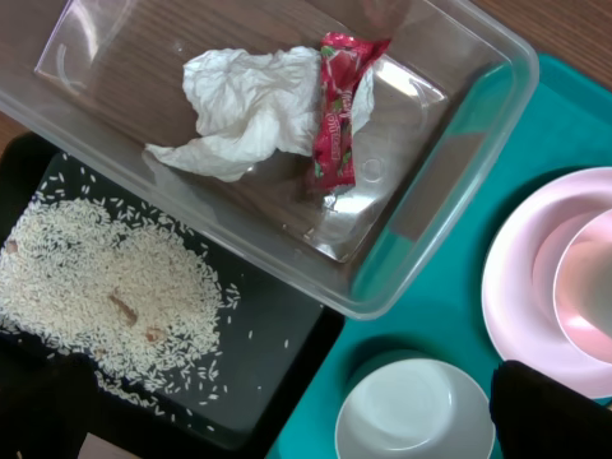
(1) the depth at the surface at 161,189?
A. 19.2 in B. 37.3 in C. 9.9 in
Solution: C.
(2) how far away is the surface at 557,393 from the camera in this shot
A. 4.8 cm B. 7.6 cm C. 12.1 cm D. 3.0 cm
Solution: B.
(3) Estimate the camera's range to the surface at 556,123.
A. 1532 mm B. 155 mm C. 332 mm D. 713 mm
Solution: C.
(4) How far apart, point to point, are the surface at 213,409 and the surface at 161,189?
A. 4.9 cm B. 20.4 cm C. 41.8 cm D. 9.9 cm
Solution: B.
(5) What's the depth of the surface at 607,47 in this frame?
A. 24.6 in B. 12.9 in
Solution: B.
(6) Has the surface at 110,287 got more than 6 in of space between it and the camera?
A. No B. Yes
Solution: B.
